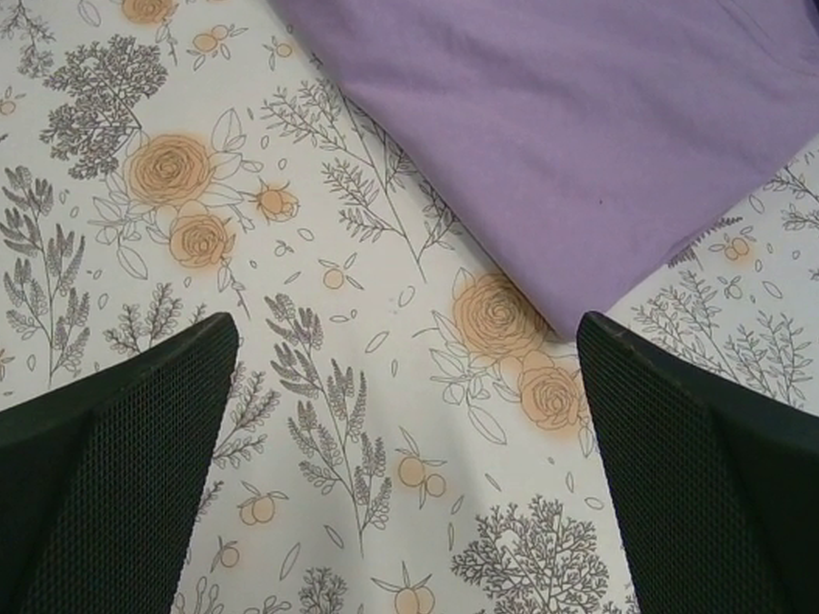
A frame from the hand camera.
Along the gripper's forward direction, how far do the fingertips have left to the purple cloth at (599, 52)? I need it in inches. 7.7 inches.
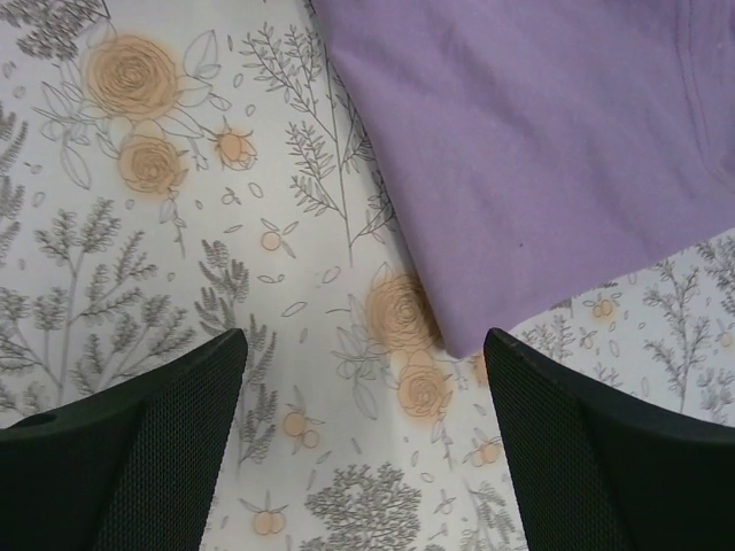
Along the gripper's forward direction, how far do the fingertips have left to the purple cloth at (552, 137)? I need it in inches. 5.1 inches.
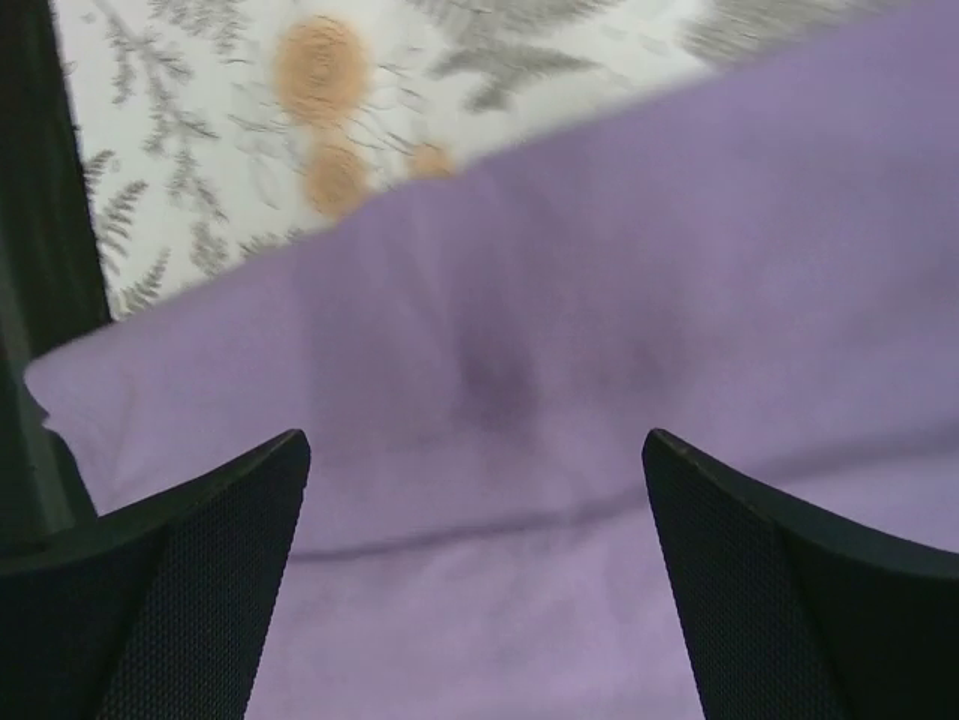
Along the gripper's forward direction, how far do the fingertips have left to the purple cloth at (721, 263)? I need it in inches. 3.3 inches.
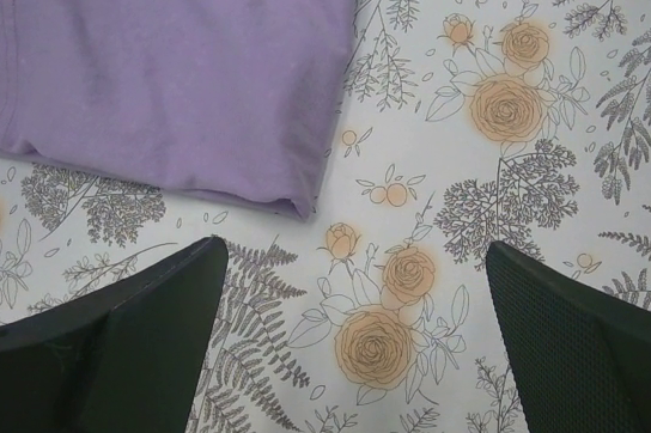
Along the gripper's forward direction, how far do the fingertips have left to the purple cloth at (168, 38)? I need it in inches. 6.2 inches.
